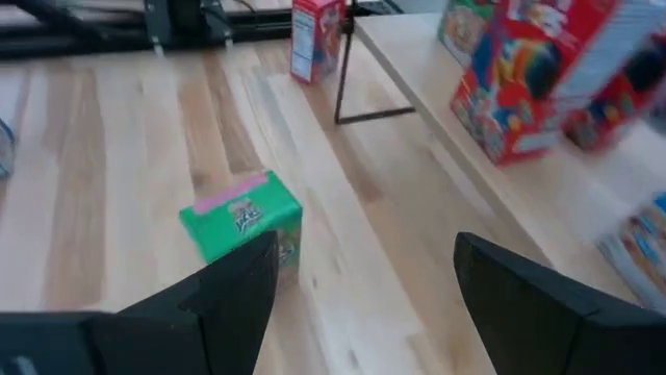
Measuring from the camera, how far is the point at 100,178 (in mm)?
376

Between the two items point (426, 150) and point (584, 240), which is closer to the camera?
point (584, 240)

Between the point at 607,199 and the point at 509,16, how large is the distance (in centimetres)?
14.3

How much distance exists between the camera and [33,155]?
1.258 ft

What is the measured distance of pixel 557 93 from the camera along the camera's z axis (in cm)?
19.6

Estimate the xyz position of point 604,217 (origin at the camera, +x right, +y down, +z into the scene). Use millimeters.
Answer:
(177, 18, 222)

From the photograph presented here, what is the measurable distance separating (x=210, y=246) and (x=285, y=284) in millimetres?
122

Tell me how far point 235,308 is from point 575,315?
6.5 cm

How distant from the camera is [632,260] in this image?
0.187m

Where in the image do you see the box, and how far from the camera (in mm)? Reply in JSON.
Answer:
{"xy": [239, 225], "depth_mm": 220}

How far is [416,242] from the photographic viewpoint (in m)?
0.373

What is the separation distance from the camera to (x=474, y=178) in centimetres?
24.5

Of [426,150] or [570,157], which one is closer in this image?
[570,157]

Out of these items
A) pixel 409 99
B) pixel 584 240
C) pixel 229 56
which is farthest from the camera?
pixel 229 56

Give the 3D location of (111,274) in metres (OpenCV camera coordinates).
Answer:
(-0.212, 0.079, 0.311)

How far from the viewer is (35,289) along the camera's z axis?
29.5 centimetres

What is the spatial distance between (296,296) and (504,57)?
10.26 inches

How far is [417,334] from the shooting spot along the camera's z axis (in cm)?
31.0
